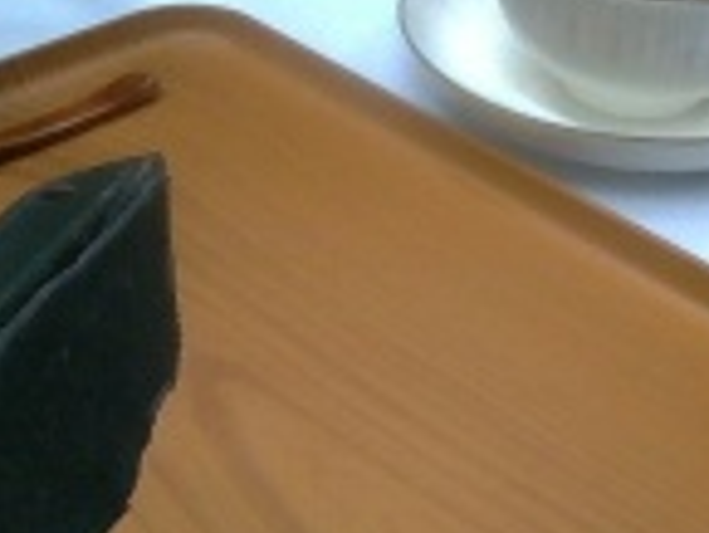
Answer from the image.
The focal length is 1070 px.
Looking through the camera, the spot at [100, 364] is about 8.5 cm away.
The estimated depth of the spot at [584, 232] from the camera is 32.8 cm.
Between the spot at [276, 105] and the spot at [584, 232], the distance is 13.0 cm.
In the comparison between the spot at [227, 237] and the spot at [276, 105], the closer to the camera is the spot at [227, 237].
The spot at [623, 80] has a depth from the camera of 34.3 cm.
